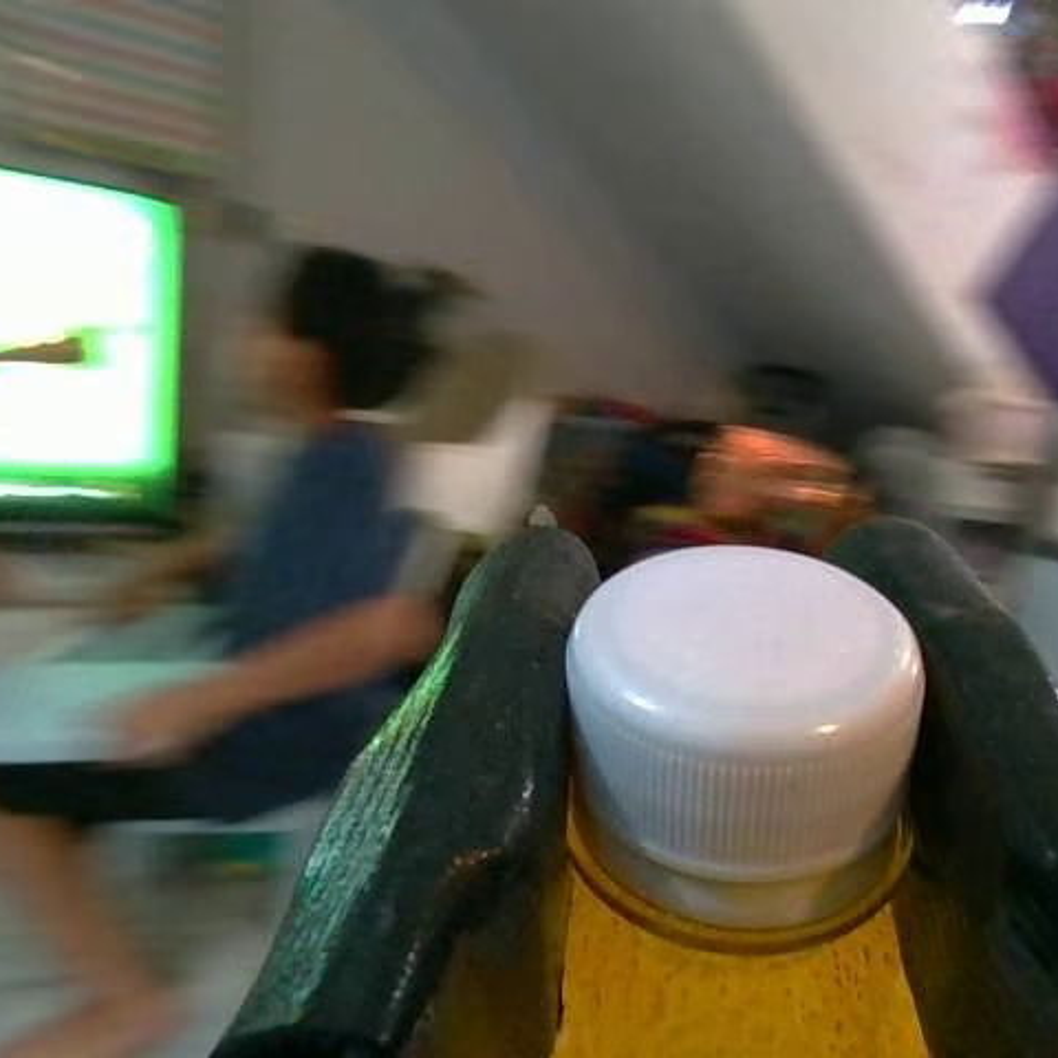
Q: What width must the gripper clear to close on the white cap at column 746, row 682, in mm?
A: Close to 25 millimetres.
